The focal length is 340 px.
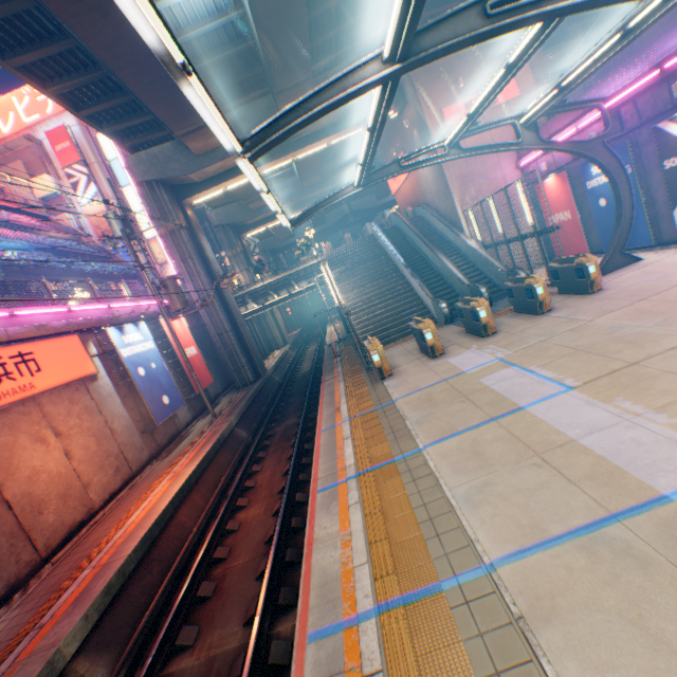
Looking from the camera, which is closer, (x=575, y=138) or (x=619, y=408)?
(x=619, y=408)

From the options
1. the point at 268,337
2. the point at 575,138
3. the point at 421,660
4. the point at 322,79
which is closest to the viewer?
the point at 421,660

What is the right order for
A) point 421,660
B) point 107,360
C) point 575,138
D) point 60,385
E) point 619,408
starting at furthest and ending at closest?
point 575,138 > point 107,360 > point 60,385 > point 619,408 > point 421,660

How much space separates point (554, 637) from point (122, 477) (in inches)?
519

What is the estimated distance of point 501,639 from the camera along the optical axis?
326 centimetres

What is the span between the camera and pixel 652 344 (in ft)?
23.5

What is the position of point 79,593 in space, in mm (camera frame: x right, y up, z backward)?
(-5295, -5230, -6930)

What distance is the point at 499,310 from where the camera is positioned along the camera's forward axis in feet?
48.3

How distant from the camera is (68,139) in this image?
130 ft

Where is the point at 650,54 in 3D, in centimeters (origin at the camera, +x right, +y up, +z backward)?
(1058, 964, -1149)

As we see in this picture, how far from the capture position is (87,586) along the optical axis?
708 cm

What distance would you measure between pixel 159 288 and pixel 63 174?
129 ft

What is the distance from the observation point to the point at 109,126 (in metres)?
17.2

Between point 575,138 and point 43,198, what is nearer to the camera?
point 575,138

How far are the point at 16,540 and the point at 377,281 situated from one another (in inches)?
713

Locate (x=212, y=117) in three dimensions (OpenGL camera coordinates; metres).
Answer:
(-1.76, 3.07, -4.71)

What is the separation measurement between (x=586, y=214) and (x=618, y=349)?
12.7 m

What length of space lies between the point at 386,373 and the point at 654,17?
11.0 metres

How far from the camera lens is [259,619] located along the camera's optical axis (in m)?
5.66

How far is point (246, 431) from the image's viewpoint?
53.1 feet

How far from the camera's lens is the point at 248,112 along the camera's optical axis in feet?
64.4

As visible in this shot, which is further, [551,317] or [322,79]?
[322,79]

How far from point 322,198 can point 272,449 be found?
94.1ft
